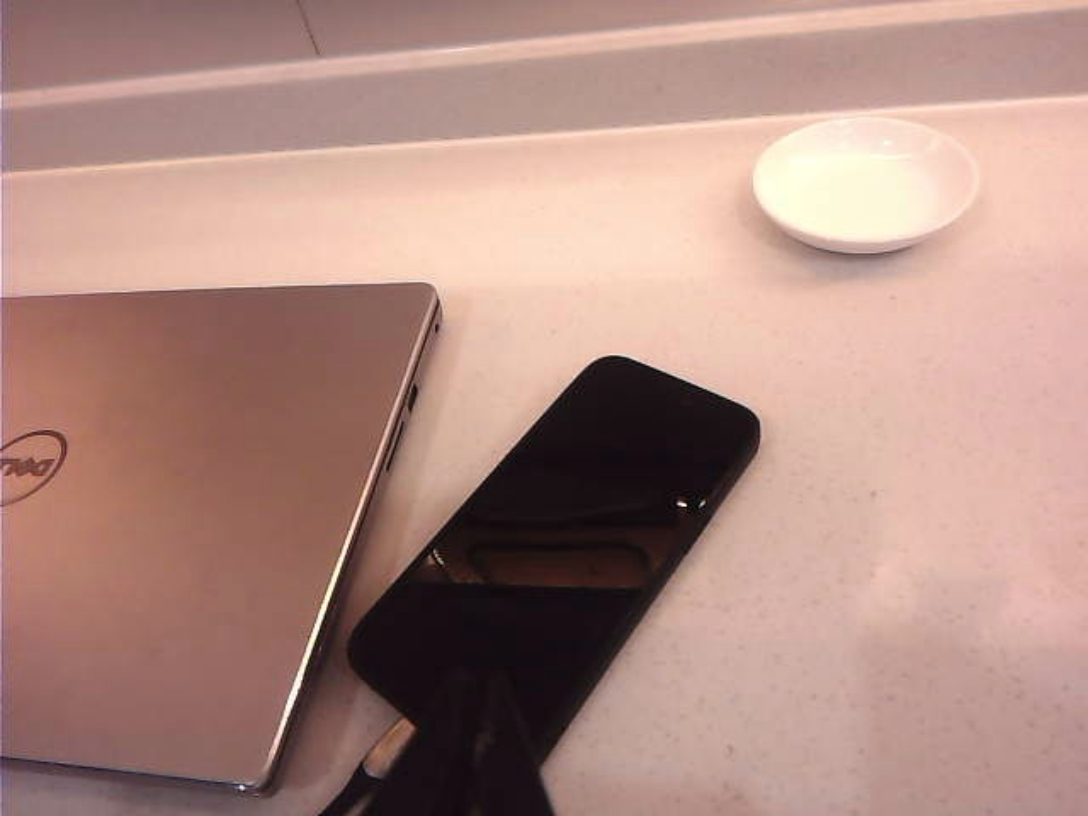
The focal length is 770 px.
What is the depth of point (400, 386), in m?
0.33
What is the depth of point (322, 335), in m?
0.36
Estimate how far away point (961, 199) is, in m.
0.36
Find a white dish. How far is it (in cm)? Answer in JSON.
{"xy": [867, 182], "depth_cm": 39.8}
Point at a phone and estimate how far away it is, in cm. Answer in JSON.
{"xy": [541, 573], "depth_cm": 27.2}
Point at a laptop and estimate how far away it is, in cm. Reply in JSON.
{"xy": [201, 441], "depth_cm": 32.6}
